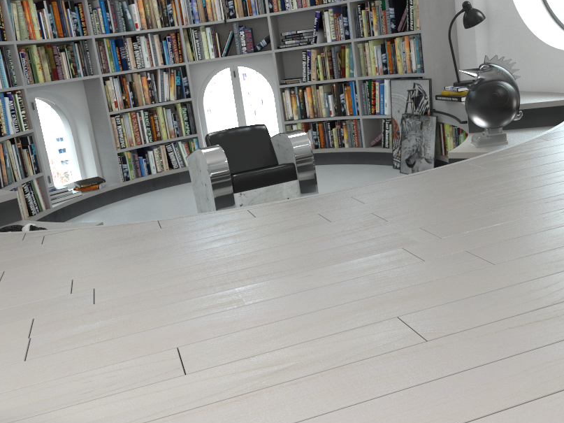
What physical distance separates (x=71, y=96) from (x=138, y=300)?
506 centimetres

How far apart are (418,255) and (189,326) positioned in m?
0.66

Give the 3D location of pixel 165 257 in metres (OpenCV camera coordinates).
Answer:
(-0.38, 0.15, 2.02)

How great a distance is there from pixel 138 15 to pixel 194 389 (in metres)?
5.72

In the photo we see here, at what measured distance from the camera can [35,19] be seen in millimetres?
5506

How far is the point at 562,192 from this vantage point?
2.10m

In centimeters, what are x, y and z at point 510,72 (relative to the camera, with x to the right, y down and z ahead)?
(142, -86, 380)

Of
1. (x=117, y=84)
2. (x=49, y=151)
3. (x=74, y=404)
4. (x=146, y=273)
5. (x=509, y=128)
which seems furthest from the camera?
(x=49, y=151)

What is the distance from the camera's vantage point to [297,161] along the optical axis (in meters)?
4.64

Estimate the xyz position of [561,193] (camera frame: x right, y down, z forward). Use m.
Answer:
(0.95, -0.06, 2.10)

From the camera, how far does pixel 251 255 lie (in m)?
1.92

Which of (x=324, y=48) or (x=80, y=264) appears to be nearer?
(x=80, y=264)

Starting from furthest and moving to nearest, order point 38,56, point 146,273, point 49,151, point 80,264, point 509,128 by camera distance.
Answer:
point 49,151
point 38,56
point 509,128
point 80,264
point 146,273

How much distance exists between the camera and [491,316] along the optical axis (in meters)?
1.32

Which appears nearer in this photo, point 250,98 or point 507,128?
point 507,128

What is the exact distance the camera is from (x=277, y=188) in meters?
4.62

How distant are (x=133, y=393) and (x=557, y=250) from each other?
3.63 ft

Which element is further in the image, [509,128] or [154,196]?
[154,196]

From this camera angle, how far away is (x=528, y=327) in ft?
4.10

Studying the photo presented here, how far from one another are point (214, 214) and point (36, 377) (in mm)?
1209

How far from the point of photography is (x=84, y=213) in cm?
600

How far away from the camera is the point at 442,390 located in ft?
3.55

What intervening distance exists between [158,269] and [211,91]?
29864 mm
